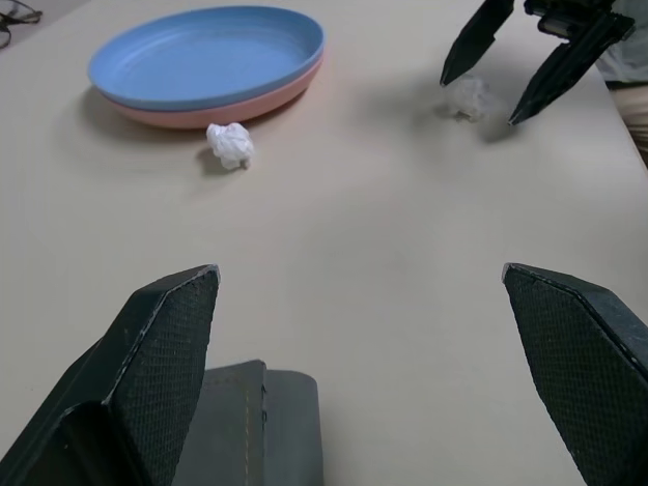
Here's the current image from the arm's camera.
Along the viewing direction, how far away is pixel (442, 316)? 18.5 cm
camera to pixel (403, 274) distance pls 20.3 cm
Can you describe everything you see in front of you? I see a pale tabletop with a blue plate stacked on a pink one, and a crumpled white wad next to them. Another robot gripper is reaching towards a second white wad at the upper right, and a dark grey object lies near my own black gripper fingers. Part of a pair of glasses shows in the top left corner.
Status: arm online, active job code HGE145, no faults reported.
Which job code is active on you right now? HGE145
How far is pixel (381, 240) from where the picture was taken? 21.8 cm
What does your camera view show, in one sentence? It shows a light-coloured table with two stacked plates, crumpled white wads, a dark grey object and a second gripper, seen between my black gripper fingers.
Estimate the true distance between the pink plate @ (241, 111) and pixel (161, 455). 25.4 cm
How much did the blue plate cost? I can't tell its price from a photo.
